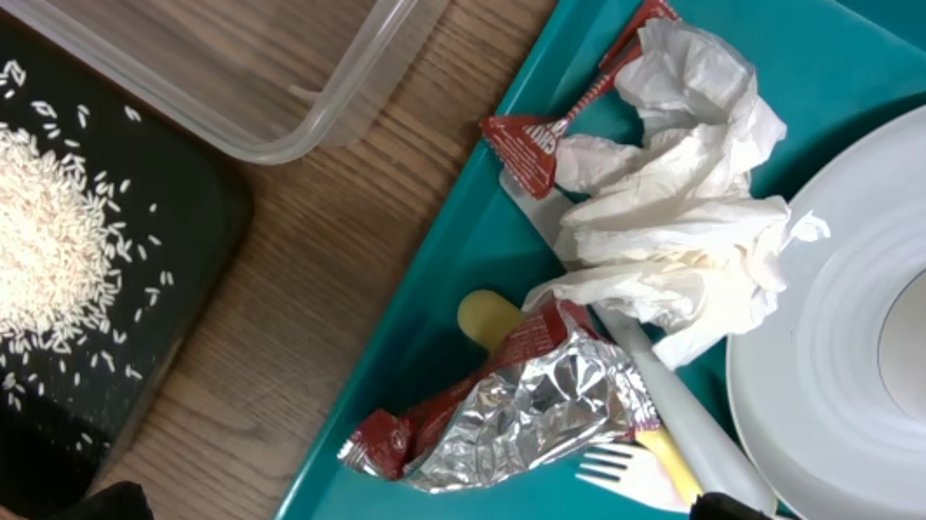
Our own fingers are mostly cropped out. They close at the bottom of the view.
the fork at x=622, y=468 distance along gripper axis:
12.3 centimetres.
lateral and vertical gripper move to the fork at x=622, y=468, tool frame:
Right: 8.9 centimetres; down: 9.8 centimetres.
